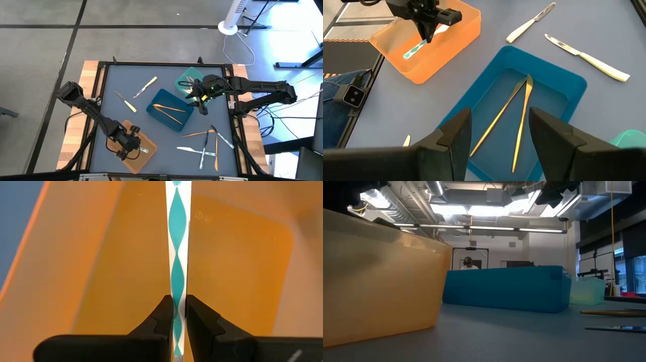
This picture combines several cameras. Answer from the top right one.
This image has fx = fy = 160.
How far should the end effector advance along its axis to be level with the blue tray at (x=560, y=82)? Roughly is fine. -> 24 cm
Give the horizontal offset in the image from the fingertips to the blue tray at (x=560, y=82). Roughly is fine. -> 16 cm to the right
